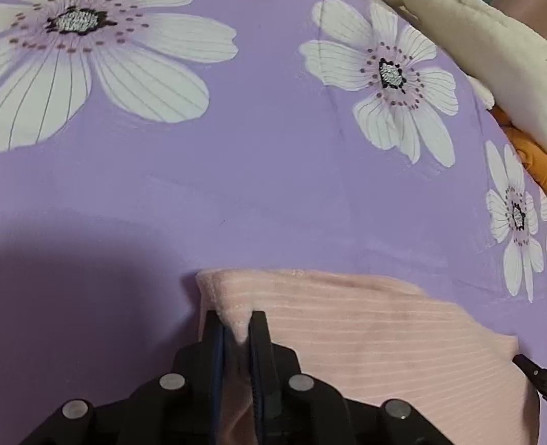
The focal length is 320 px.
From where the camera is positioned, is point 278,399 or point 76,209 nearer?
point 278,399

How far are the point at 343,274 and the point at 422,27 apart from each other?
601mm

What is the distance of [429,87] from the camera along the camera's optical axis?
34.0cm

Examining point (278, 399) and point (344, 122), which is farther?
point (344, 122)

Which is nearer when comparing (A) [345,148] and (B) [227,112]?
(B) [227,112]

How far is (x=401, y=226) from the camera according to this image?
22.2 centimetres

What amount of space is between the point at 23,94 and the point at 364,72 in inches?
12.21

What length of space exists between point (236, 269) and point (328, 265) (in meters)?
0.060

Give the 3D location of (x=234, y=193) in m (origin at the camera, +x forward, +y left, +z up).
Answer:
(0.157, 0.019, 0.014)

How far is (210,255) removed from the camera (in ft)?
0.439

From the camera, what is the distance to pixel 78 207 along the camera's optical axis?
111 mm

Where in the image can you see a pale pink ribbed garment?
(364,348)

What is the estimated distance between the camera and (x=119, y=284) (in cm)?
10.7

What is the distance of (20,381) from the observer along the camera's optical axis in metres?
0.071

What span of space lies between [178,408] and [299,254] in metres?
0.105

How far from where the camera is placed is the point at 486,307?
0.848ft

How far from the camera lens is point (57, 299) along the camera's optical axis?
9.1 centimetres

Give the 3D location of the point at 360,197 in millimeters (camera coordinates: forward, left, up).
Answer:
(212, -60, 18)
